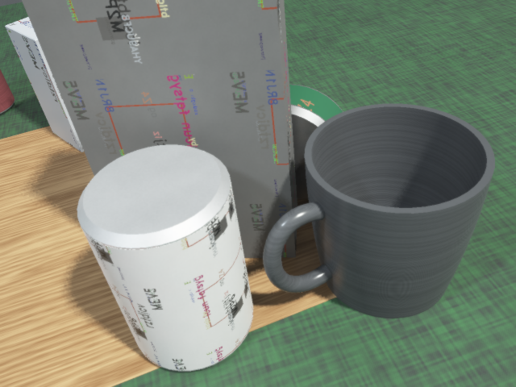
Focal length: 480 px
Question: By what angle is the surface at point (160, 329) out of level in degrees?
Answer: 90

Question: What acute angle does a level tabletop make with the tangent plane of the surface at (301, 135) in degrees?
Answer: 90

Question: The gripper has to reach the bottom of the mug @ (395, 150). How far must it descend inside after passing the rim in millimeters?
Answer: 88

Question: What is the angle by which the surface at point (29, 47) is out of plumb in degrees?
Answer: 0

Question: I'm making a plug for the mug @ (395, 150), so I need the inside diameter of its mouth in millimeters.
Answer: 89

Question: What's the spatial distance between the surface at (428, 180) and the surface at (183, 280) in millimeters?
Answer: 174

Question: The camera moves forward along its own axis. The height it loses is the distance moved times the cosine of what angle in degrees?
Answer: 49

